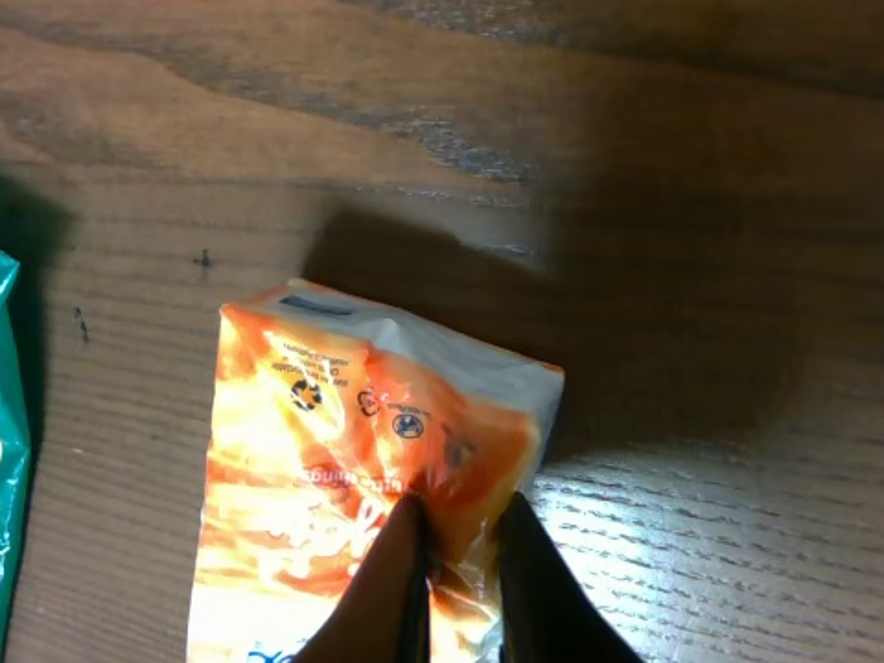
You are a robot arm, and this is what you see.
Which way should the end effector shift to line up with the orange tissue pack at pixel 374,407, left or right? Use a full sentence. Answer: Compared with the jaws, the orange tissue pack at pixel 374,407 is off to the left.
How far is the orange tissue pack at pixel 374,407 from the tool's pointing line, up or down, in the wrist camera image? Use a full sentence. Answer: From the hand camera's perspective, the orange tissue pack at pixel 374,407 is offset from the gripper centerline by 25 mm up.
